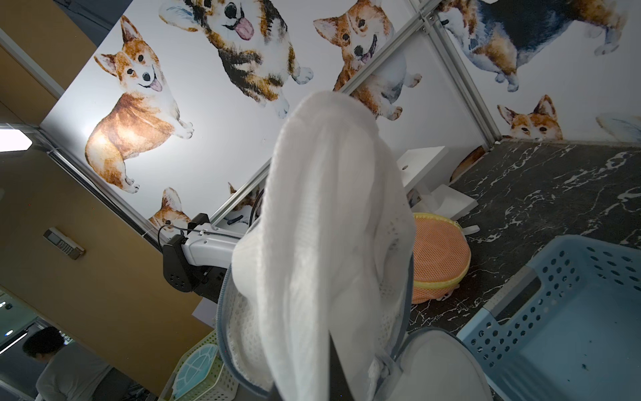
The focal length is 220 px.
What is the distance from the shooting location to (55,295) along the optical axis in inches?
38.65

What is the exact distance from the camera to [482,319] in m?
0.301

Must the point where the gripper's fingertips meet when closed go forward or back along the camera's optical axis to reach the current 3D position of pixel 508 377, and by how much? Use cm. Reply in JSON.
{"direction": "forward", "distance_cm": 21.0}

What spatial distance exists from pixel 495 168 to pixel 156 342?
1.510m

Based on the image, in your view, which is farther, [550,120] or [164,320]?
[164,320]

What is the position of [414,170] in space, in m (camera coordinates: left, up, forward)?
(-0.259, 0.076, 0.560)

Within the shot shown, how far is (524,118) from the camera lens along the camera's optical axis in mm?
595

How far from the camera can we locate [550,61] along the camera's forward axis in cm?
46.0

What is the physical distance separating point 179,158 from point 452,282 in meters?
0.791

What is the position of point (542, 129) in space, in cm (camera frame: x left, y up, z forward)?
(-59.2, 17.6, 57.3)

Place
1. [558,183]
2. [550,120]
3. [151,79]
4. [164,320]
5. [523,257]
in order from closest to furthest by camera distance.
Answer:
[523,257], [558,183], [550,120], [151,79], [164,320]

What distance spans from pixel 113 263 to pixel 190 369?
53.3cm

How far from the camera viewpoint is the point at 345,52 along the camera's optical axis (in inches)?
25.57

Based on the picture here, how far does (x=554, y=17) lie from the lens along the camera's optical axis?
411 mm

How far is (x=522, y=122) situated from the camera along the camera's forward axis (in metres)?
0.607

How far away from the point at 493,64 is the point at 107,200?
1.177 m

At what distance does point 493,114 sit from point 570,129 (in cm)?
18.2

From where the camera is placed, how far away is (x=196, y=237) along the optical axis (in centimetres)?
41.3

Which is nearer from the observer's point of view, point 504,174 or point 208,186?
point 504,174

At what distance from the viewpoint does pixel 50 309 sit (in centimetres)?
100.2

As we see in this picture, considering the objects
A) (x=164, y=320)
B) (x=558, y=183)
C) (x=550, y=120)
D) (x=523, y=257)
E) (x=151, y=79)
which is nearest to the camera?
(x=523, y=257)

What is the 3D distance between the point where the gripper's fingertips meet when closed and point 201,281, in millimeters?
435

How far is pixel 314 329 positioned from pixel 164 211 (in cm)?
85.5

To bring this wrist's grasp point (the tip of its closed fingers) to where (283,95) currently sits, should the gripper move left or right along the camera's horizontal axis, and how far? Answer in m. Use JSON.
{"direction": "left", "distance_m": 0.084}

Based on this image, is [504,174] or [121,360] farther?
[121,360]

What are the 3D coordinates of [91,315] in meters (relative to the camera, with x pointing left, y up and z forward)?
(1.001, -0.477, 1.020)

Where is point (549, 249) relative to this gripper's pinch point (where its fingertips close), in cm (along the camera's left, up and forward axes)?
(-32.3, -0.8, 20.8)
